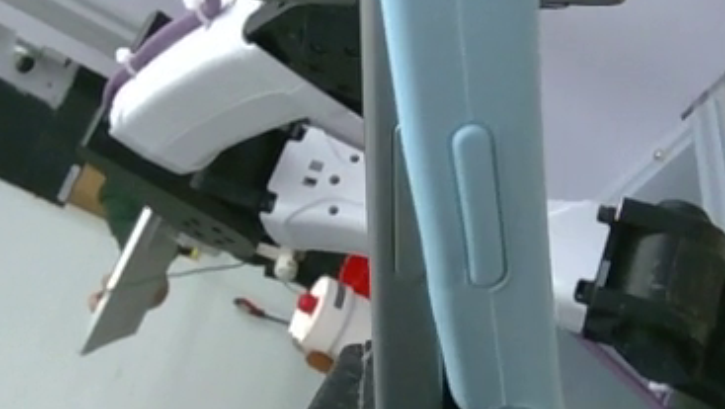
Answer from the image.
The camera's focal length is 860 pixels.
Prompt: what depth is the blue case at (463,143) at
Response: 0.073 m

Prompt: what depth is the spot at (271,119) at
Response: 0.403 m

Prompt: what depth is the spot at (56,376) at
Response: 2.674 m

Prompt: what depth is the spot at (633,66) at
Response: 0.724 m

Prompt: what depth is the spot at (133,6) at
Response: 0.789 m

Prompt: what depth is the spot at (486,78) at
Response: 0.071 m

Prompt: Can you tell me whether the spot at (297,153) or the spot at (443,301) is closer to the camera?
Response: The spot at (443,301)

